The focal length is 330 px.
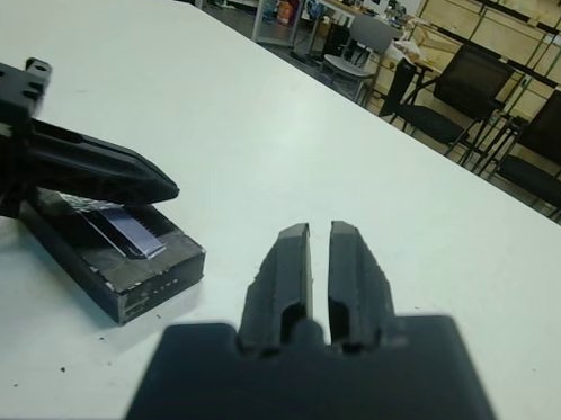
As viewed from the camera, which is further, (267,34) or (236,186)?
(267,34)

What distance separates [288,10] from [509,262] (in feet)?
14.242

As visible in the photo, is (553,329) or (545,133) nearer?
(553,329)

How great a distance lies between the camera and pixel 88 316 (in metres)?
0.182

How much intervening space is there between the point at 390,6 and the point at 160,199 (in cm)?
377.7

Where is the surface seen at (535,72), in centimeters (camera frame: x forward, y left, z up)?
(224.4, -177.8, 96.6)

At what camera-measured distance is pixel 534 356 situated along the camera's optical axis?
24.6cm

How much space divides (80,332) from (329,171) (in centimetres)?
29.9

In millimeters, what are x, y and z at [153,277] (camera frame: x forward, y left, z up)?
(187, 68, -37)

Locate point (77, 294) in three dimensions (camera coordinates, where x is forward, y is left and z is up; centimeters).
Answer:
(19.1, 11.0, -4.6)

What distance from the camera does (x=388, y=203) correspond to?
0.383 m

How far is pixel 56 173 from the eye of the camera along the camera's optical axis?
18.4cm

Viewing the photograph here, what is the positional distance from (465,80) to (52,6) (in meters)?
2.435

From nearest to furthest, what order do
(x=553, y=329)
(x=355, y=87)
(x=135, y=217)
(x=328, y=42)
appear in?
(x=135, y=217) → (x=553, y=329) → (x=355, y=87) → (x=328, y=42)

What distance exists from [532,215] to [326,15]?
12.805ft

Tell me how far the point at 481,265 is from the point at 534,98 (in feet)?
8.575

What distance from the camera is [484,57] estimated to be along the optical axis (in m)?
2.235

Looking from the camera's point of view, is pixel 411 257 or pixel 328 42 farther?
pixel 328 42

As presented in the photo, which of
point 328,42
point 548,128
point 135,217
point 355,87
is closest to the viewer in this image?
point 135,217

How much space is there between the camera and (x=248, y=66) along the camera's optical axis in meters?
0.637

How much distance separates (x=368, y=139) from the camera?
538 millimetres

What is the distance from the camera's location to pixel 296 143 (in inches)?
17.23

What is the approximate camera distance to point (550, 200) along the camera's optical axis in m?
1.797
